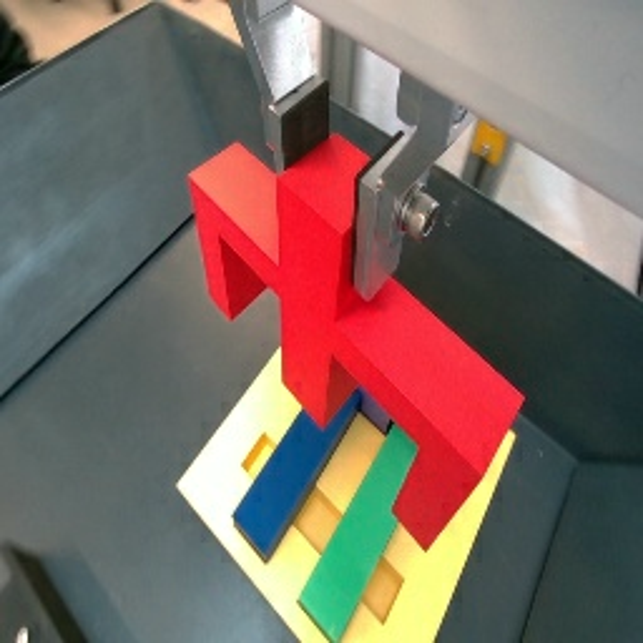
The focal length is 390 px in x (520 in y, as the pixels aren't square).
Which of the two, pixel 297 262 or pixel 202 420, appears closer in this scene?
pixel 297 262

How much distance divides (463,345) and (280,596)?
0.25 m

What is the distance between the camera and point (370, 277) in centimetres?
13.4

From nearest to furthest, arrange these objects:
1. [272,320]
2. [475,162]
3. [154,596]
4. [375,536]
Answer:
[375,536], [154,596], [475,162], [272,320]

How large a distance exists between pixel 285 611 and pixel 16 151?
48.3 cm

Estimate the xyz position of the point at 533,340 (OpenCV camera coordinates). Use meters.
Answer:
(0.224, 0.015, 0.398)

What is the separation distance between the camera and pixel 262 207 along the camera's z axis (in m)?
0.18

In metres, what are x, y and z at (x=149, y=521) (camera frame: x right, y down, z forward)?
(-0.165, 0.151, 0.391)

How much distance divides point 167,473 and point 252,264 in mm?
300

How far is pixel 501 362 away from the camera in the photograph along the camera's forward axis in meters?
0.44

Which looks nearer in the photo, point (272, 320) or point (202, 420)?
point (202, 420)

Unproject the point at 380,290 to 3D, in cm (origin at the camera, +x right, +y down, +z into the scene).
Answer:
(2.6, -0.9, 15.6)

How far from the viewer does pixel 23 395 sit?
1.463 feet

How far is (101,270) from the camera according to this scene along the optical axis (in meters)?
0.50

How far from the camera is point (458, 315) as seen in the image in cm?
44.7

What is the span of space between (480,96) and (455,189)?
0.35 meters

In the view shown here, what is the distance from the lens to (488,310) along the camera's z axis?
1.369 feet

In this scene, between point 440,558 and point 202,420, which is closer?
point 440,558

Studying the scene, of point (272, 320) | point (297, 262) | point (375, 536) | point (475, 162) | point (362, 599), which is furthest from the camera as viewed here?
point (272, 320)

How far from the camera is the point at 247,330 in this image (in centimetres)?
48.9

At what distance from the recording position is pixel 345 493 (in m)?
0.35

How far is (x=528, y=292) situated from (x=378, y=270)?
31.1 centimetres

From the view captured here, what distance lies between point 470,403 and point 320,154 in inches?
3.34
